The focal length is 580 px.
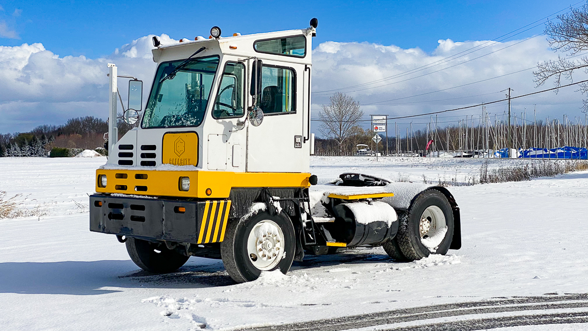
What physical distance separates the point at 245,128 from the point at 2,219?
33.5 feet

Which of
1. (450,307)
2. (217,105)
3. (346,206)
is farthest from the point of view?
(346,206)

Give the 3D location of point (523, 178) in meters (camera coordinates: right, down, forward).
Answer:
(10.50, 0.61, 26.53)

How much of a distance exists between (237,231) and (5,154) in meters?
80.8

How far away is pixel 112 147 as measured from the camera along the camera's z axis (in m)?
7.17

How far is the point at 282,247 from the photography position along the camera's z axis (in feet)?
23.0

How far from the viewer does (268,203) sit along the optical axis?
6.83m

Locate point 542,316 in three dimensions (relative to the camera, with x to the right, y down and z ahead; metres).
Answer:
(2.24, 1.36, 5.22)

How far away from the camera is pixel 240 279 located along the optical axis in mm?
6590

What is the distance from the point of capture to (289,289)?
6395 mm

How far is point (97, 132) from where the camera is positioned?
9188 millimetres

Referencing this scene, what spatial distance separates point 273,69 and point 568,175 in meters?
24.7

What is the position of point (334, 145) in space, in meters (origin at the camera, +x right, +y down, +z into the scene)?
(4.66, -2.32, 67.56)

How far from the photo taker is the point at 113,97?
7.27m

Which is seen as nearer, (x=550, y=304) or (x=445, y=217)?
(x=550, y=304)

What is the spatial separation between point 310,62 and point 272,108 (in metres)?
0.85

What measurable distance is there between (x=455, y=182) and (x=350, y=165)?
17082 mm

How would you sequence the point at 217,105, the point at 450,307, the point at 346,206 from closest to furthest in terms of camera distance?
1. the point at 450,307
2. the point at 217,105
3. the point at 346,206

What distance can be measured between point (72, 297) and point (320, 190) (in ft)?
11.8

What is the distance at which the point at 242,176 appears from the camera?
21.7 ft

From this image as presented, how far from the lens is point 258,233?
6.80 metres

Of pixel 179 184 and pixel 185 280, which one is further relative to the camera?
pixel 185 280
